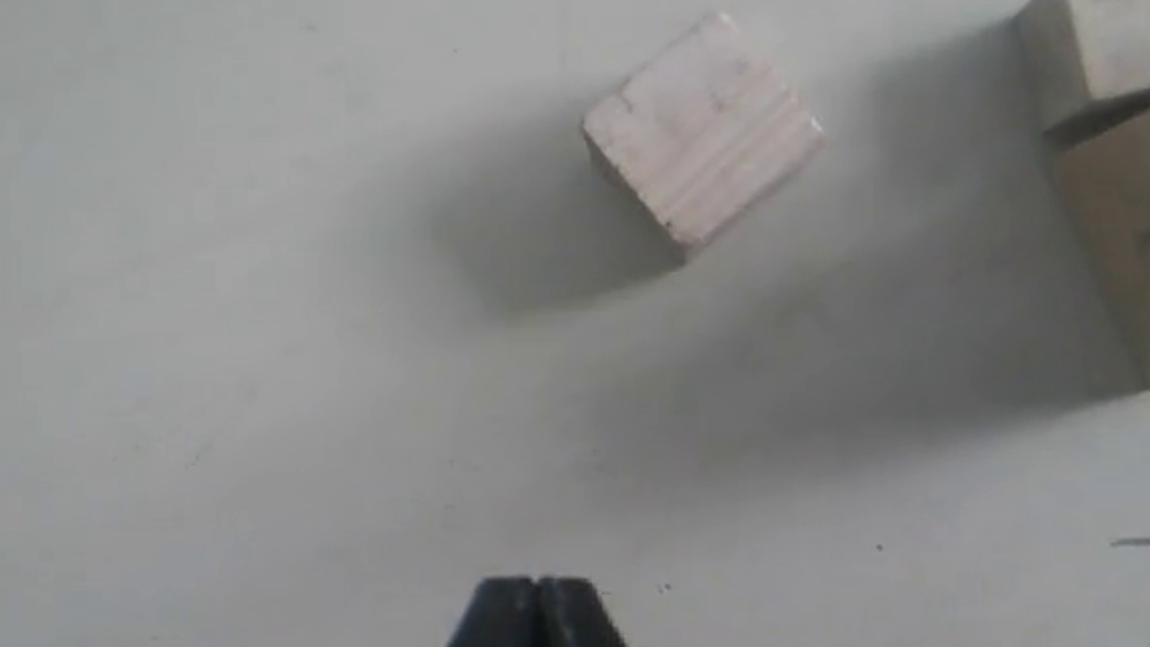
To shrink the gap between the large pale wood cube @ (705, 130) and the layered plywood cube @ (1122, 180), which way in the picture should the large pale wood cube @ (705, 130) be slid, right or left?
right
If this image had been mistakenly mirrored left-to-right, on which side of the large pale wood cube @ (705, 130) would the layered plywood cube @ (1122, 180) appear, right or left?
left
